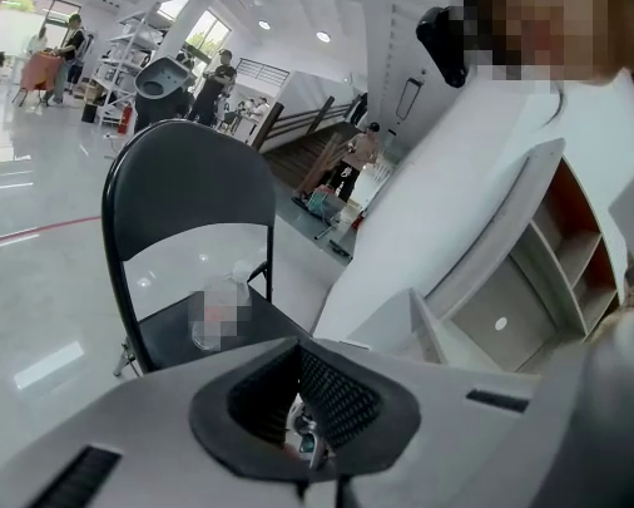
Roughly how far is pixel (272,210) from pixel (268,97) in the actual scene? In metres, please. Approx. 4.22 metres.
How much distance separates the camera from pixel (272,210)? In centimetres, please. Approx. 54 centimetres.
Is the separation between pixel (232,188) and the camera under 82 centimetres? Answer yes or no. Yes.
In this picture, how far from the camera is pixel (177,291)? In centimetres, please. Approx. 90 centimetres.
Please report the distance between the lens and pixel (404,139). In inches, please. Approx. 151 inches.
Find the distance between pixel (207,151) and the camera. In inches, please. Approx. 11 inches.
